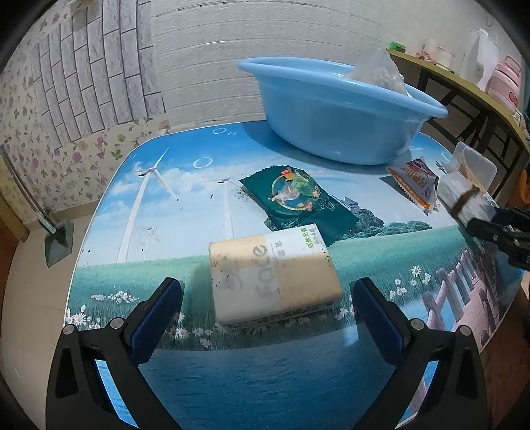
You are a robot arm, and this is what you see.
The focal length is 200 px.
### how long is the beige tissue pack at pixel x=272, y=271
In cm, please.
About 6.2 centimetres.

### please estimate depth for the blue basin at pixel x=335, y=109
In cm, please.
About 13.8 centimetres.

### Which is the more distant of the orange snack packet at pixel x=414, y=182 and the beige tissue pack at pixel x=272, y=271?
The orange snack packet.

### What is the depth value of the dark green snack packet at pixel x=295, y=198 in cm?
About 15.0 centimetres.

